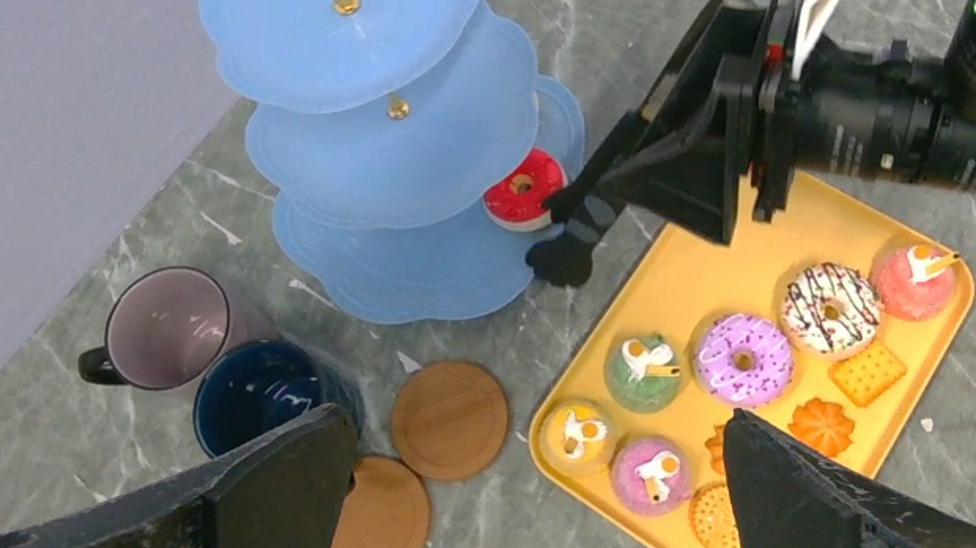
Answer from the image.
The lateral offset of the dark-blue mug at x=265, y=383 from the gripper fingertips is 0.211 metres left.
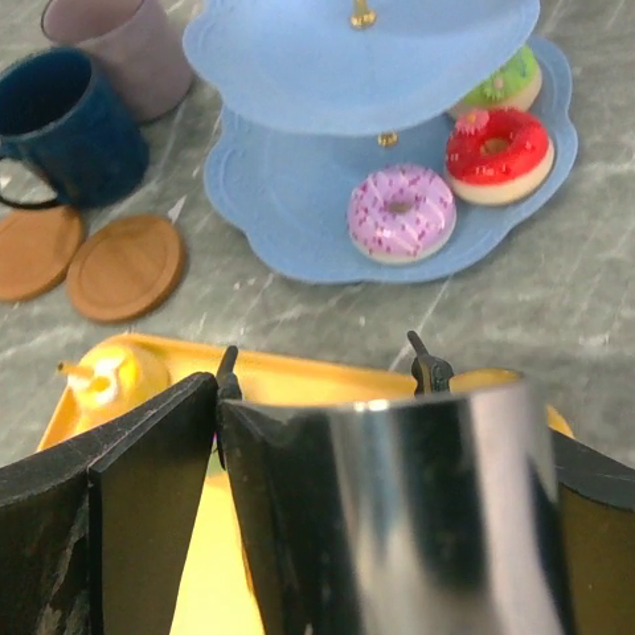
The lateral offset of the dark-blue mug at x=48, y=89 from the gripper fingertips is 0.231 metres left.
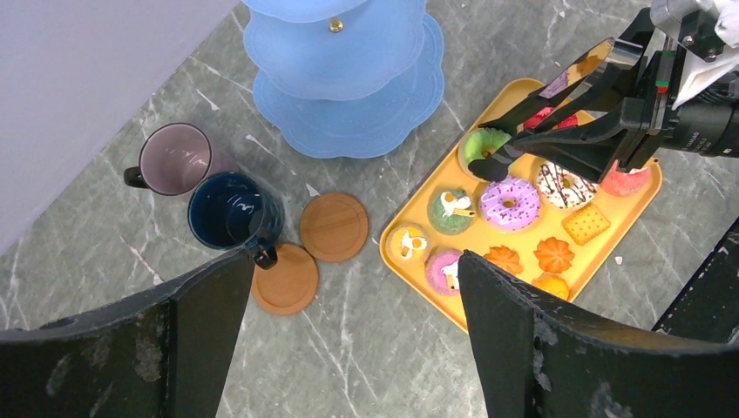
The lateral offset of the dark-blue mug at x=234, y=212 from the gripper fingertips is 0.173 metres left.
